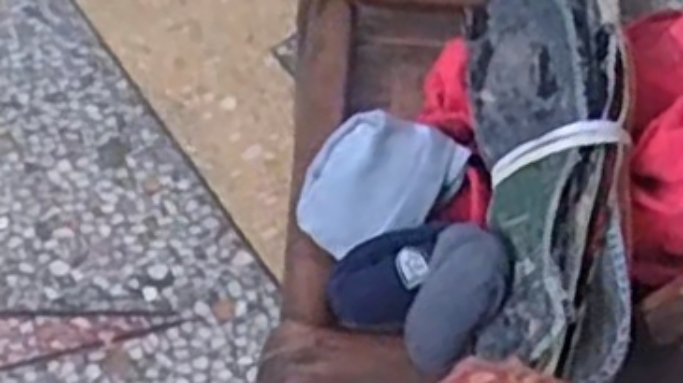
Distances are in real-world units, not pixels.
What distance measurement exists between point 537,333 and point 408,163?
158 mm

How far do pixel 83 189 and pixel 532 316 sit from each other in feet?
2.012

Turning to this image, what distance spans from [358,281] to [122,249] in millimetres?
446

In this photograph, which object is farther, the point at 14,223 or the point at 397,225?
the point at 14,223

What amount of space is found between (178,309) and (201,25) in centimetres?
35.8

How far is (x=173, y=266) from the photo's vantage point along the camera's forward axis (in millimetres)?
1048

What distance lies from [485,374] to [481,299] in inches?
6.17

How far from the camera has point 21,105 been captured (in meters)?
1.163

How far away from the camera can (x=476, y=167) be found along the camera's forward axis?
28.32 inches

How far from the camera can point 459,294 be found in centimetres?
61.7

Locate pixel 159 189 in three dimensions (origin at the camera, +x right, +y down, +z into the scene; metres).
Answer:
(-0.174, -0.002, 1.100)

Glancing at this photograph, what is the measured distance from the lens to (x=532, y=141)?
0.659 m

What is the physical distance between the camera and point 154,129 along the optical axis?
3.757 ft

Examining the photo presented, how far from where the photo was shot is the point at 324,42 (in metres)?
0.824

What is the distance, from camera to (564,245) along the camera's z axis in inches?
24.30

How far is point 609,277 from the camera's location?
2.044 ft

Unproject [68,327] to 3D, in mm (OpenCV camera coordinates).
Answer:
(-240, 120, 1008)

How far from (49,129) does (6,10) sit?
7.47 inches

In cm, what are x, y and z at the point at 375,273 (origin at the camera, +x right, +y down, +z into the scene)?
(1.9, 4.8, 66.2)

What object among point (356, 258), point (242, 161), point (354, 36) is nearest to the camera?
point (356, 258)

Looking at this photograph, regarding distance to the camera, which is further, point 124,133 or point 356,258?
point 124,133

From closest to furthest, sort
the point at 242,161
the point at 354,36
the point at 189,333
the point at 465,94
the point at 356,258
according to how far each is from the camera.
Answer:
the point at 356,258 < the point at 465,94 < the point at 354,36 < the point at 189,333 < the point at 242,161

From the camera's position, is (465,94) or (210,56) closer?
(465,94)
